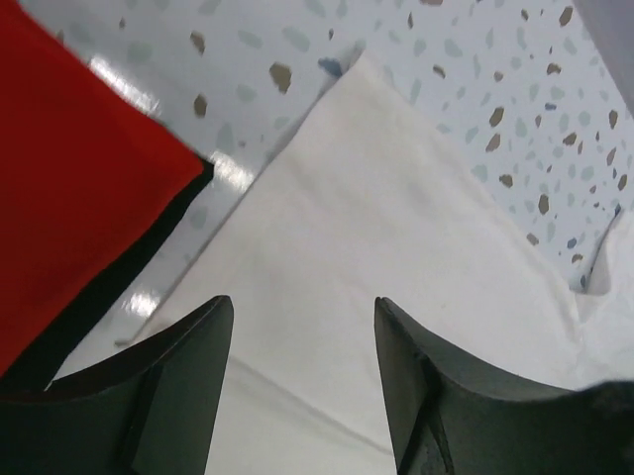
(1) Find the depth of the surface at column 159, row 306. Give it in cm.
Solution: 26
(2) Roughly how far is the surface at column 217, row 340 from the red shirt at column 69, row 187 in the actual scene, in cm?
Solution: 8
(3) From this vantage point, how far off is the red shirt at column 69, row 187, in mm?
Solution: 143
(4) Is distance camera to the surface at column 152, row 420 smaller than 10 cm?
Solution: Yes.
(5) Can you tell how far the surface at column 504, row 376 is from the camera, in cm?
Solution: 8
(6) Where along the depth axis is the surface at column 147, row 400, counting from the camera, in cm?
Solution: 7
